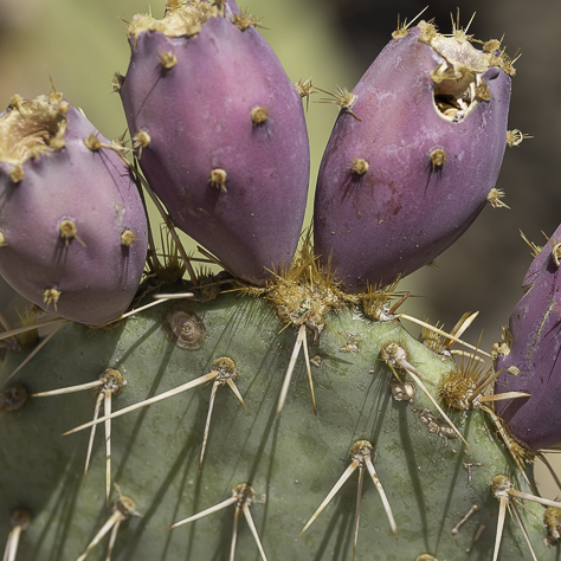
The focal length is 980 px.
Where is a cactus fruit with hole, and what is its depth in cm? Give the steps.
Location: (411, 155)
Edge pixels: (347, 288), (470, 37)
Span in the image = √((470 − 347)² + (288 − 37)²) = 280 px
Actual span ≈ 6.0 cm
Depth = focal length × actual span / span in the image = 980 × 6.0 / 280 = 21.0 cm
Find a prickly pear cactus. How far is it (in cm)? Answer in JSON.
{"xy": [231, 451], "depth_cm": 23.0}
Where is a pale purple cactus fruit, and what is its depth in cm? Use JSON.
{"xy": [220, 131], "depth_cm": 19.7}
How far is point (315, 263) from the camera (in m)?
0.22
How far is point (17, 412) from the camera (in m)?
0.24
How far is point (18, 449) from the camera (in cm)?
24.1
